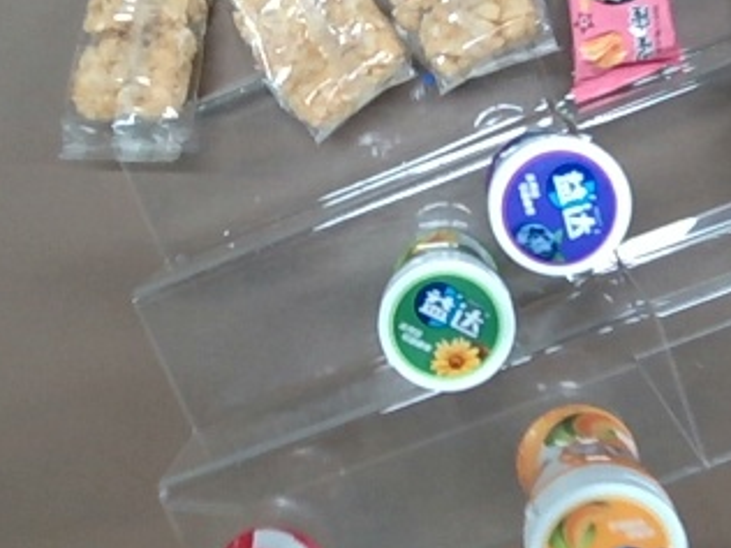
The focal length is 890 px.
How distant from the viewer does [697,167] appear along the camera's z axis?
496mm

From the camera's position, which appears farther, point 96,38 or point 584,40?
point 96,38

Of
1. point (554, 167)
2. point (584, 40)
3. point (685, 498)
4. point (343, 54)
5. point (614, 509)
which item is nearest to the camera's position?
point (614, 509)

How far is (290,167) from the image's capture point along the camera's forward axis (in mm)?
519

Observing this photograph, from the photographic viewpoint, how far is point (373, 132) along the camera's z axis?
50.9 cm

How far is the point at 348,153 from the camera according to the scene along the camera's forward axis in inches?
20.22

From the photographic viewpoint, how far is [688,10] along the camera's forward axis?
18.82 inches

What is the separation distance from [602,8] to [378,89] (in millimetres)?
119

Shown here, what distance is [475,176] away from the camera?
0.507 metres

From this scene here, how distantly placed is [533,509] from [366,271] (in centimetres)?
23.4

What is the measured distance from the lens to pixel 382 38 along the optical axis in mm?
450

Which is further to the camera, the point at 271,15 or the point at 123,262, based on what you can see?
the point at 123,262

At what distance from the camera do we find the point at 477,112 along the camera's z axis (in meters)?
0.499

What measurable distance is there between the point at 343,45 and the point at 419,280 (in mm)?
164

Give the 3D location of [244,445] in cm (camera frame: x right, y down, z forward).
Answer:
(-7.1, 10.1, 53.8)

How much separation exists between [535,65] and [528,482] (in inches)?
9.34

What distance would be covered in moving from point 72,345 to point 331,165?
19.4 centimetres

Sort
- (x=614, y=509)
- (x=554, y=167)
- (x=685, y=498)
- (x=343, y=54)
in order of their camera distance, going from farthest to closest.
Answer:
1. (x=685, y=498)
2. (x=343, y=54)
3. (x=554, y=167)
4. (x=614, y=509)

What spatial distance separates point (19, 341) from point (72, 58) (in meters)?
0.173

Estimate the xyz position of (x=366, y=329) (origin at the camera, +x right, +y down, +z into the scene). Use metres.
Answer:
(0.002, 0.033, 0.533)

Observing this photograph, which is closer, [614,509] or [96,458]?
[614,509]

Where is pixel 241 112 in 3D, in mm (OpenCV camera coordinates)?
(-70, -93, 516)

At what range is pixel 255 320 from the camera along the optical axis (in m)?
0.539
